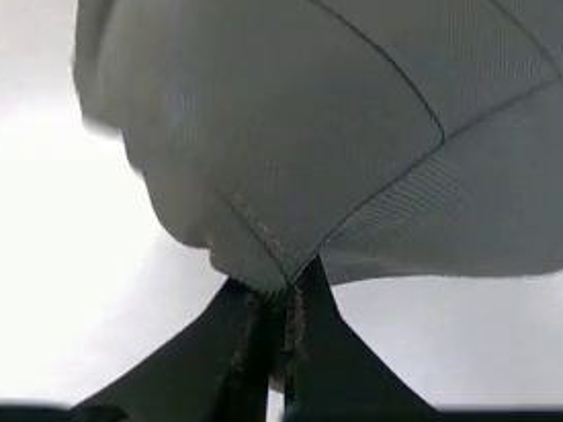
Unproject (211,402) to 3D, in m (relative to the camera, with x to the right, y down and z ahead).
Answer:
(-0.007, 0.018, 0.079)

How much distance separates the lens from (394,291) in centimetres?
39.8

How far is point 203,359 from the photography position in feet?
0.30

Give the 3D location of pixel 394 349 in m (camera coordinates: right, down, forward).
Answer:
(0.056, 0.068, 0.401)

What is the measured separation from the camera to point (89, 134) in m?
0.38

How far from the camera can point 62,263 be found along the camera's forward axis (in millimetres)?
383

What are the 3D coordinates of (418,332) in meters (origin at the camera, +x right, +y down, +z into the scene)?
(0.068, 0.060, 0.401)

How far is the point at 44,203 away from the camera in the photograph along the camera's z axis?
0.38 metres

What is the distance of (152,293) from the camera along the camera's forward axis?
38.8 centimetres

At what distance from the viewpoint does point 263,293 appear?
0.390 ft

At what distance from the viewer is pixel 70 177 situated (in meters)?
0.38

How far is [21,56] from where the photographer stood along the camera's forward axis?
37.4 centimetres

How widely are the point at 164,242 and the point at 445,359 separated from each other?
150mm
